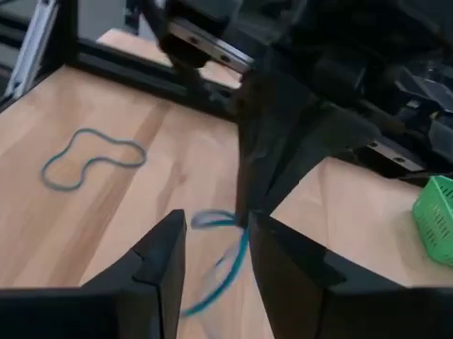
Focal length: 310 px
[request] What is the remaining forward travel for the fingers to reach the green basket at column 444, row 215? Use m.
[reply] 0.223 m.
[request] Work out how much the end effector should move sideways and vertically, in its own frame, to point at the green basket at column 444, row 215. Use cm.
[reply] It's 29.5 cm right and 12.0 cm down.
